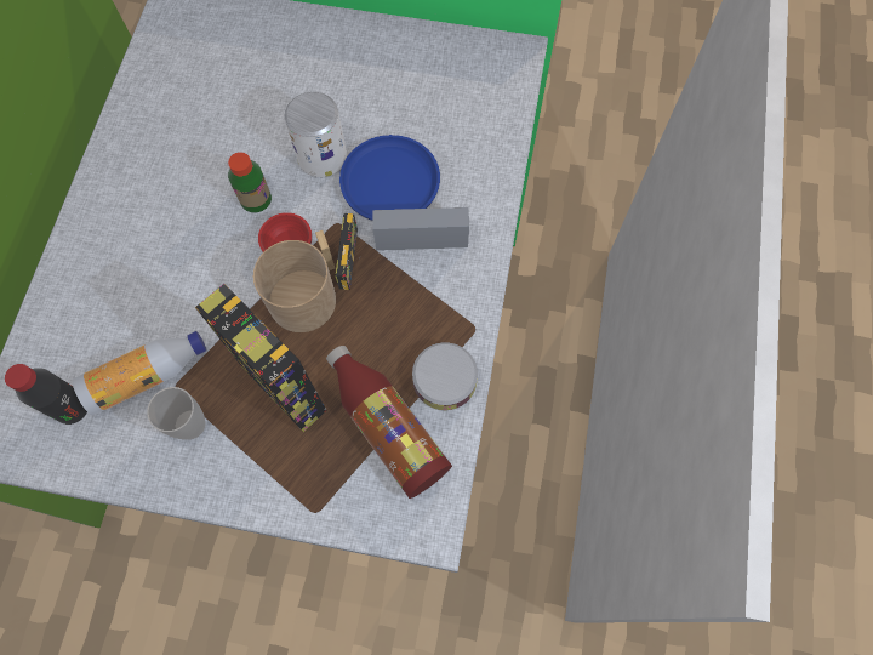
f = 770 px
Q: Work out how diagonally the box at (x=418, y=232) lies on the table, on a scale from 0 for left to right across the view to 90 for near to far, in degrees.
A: 2°
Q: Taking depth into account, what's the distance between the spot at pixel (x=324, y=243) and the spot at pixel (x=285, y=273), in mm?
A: 84 millimeters
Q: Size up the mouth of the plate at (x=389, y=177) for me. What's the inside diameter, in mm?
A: 139 millimeters
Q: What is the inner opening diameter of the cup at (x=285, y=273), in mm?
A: 92 millimeters
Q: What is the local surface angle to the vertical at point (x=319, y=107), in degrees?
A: 90°
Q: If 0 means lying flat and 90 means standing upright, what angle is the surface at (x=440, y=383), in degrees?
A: 0°
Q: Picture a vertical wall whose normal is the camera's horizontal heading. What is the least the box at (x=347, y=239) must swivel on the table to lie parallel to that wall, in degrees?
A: 86°
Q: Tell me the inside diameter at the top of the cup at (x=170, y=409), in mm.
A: 53 millimeters
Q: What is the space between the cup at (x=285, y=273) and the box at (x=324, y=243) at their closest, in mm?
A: 9 millimeters
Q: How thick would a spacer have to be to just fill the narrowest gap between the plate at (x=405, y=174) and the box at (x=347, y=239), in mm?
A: 17 millimeters
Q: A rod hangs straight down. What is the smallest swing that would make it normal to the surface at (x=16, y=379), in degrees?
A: 0°
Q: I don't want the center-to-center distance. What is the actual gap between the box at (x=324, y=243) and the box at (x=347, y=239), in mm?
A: 10 millimeters
